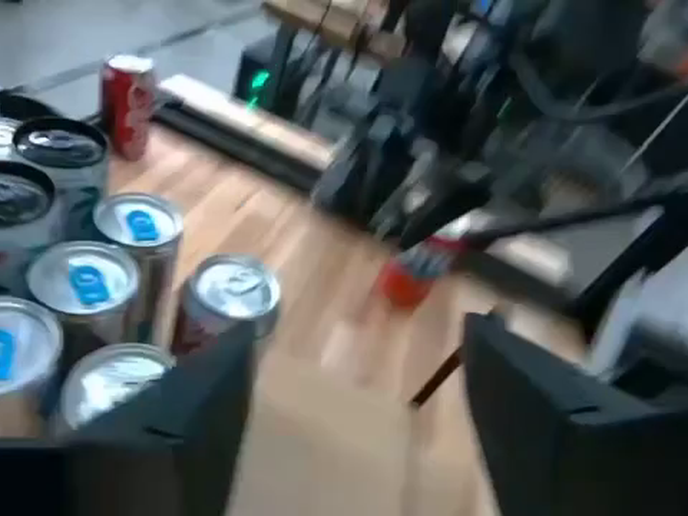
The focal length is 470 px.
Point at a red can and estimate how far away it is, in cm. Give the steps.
Location: (128, 73)
Opposite edges: (125, 158), (130, 55)
Span in pixels = sqrt((130 - 125)^2 + (158 - 55)^2) = 103 px
Physical span: about 12.9 cm
Distance = focal length * physical span / span in pixels = 470 * 12.9 / 103 = 58.9 cm
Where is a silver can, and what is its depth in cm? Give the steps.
Location: (83, 274)
Opposite edges: (70, 242), (107, 344)
Span in pixels = sqrt((107 - 70)^2 + (344 - 242)^2) = 109 px
Physical span: about 6.0 cm
Distance = focal length * physical span / span in pixels = 470 * 6.0 / 109 = 25.9 cm
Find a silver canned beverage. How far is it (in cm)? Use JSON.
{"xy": [136, 220], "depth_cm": 28.6}
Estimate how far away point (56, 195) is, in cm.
24.8
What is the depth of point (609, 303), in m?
0.609
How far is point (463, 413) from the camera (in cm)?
48.9
